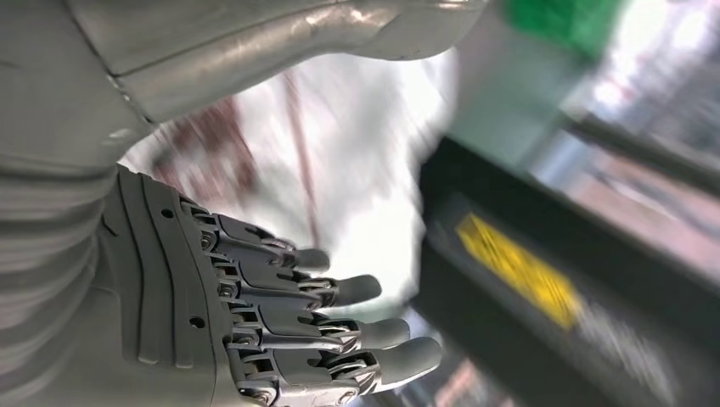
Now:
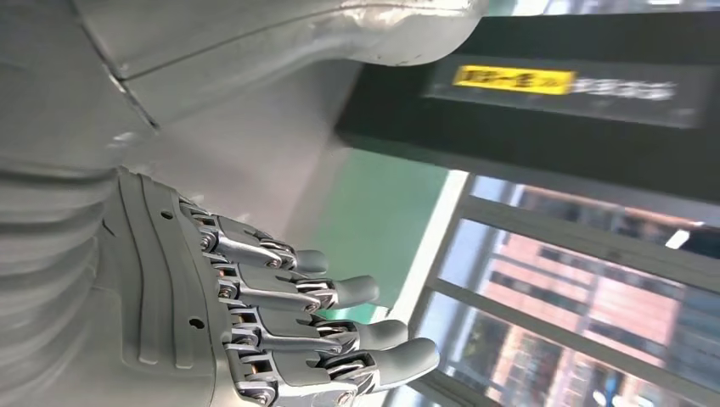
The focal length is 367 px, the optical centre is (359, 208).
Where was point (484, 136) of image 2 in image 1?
[472, 344]
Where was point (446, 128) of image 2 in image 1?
[439, 309]
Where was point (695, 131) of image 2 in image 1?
out of view
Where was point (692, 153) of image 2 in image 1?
out of view
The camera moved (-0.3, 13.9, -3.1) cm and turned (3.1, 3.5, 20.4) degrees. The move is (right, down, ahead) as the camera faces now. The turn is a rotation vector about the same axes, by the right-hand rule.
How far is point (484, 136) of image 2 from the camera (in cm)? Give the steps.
Match in image 1: (472, 344)
Lens distortion: small
Without the rotation = (472, 344) rotated by (-3.1, -3.5, -20.4) degrees = (494, 319)
Parallax in y = 319 - 136 = 183 px
Pixels from centre = 319 - 208 = 111 px
Depth = (focal length · move down - pixels from centre · move ahead) / parallax = (367 · 13.9 - 111 · (-3.1)) / 183 = (5101.3 - (-344.1)) / 183 = 5445.4 / 183 = 29.8 cm
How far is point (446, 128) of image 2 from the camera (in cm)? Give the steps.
Match in image 1: (439, 309)
Lens distortion: small
Without the rotation = (439, 309) rotated by (-3.1, -3.5, -20.4) degrees = (451, 298)
Parallax in y = 298 - 128 = 170 px
Pixels from centre = 298 - 208 = 90 px
Depth = (focal length · move down - pixels from centre · move ahead) / parallax = (367 · 13.9 - 90 · (-3.1)) / 170 = (5101.3 - (-279)) / 170 = 5380.3 / 170 = 31.6 cm
